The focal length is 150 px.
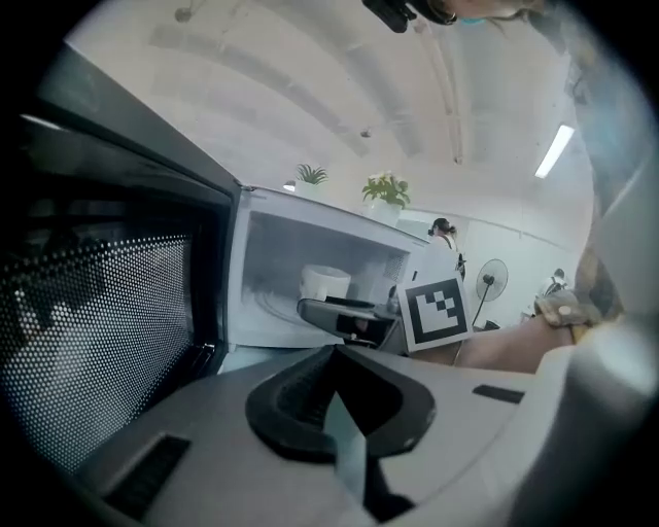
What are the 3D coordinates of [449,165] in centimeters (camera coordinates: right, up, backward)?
(257.8, 219.5, -255.3)

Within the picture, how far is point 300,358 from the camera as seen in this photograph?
0.289ft

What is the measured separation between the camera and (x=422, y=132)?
7.163 ft

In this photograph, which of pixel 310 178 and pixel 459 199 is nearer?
pixel 310 178

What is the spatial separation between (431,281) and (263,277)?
0.42 metres

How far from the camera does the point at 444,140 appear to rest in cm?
209.2

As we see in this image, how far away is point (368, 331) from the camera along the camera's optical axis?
16.1 cm

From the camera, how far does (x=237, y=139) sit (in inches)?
119.43

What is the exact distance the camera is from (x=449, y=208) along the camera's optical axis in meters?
2.67

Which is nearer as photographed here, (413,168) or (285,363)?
(285,363)

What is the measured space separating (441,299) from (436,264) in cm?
20.5

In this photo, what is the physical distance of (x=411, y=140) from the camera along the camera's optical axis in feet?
8.28

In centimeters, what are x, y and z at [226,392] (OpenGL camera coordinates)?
(-3.8, -4.7, -4.1)

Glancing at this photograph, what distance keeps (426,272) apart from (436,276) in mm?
191

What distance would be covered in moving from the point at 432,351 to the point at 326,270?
26.5cm

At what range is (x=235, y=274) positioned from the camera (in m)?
0.19

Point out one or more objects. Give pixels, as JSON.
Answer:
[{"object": "person", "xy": [443, 232]}, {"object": "pedestal fan", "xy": [492, 280]}]
